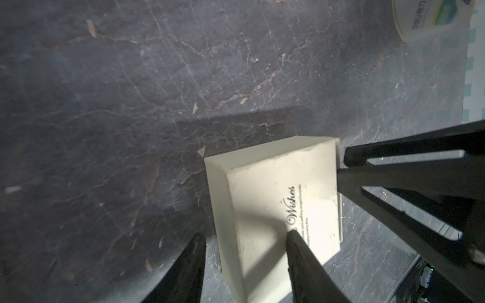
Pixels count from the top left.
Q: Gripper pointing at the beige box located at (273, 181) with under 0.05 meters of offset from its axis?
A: Yes
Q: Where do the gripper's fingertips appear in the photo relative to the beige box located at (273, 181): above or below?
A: Below
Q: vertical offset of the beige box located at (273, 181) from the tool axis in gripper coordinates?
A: Up by 0.033 meters
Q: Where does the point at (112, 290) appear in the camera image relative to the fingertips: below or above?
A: Below
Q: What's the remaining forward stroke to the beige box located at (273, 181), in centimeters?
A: 1 centimeter
